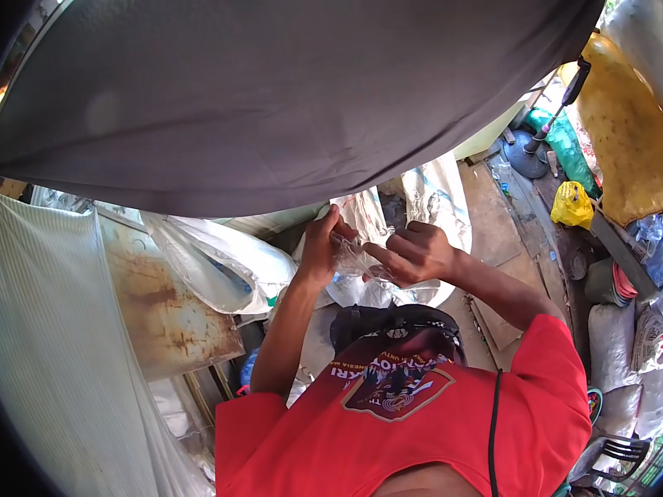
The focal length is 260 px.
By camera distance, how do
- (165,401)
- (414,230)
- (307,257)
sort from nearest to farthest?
(414,230) < (307,257) < (165,401)

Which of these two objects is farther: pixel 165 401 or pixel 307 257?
pixel 165 401

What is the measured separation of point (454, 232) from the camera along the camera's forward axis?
3.638ft

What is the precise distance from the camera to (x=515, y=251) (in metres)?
1.27

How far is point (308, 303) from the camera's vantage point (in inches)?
15.44

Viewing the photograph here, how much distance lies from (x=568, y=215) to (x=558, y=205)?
101mm

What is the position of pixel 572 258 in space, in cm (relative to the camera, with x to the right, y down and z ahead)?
(156.8, 10.2, 110.6)

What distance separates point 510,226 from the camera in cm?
130.4

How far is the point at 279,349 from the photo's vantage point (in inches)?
15.41

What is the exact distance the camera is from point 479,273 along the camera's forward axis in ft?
1.09

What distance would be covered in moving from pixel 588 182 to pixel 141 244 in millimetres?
2649

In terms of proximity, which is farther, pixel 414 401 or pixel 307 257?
pixel 307 257

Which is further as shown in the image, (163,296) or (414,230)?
(163,296)

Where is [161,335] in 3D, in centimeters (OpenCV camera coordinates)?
(-67.6, 35.2, 80.0)

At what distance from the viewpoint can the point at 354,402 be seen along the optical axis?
0.29m

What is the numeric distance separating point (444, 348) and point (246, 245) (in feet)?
2.88

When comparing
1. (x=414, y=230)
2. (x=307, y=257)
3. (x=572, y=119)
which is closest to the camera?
(x=414, y=230)

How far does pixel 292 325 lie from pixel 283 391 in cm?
14.7

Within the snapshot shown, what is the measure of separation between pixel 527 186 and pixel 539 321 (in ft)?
5.13

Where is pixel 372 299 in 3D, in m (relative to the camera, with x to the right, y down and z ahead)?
(0.205, 0.261, 1.262)

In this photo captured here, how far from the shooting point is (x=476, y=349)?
1299mm

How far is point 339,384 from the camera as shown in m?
0.37

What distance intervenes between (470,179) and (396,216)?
0.60 metres
